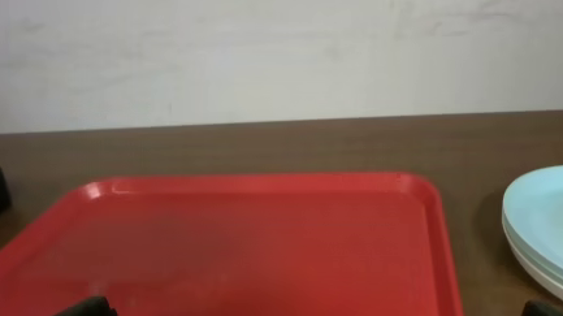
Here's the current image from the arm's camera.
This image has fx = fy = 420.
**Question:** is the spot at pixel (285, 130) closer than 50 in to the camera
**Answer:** yes

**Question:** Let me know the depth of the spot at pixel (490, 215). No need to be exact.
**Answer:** About 15 in.

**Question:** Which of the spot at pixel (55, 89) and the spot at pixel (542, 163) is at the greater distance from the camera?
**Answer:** Looks like the spot at pixel (55, 89).

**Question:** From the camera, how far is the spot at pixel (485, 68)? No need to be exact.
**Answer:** 22 in.

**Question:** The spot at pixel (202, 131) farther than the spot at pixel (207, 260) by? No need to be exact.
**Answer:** My estimate is 11 in.

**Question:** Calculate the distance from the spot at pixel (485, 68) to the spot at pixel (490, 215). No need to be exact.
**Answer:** I get 10 in.

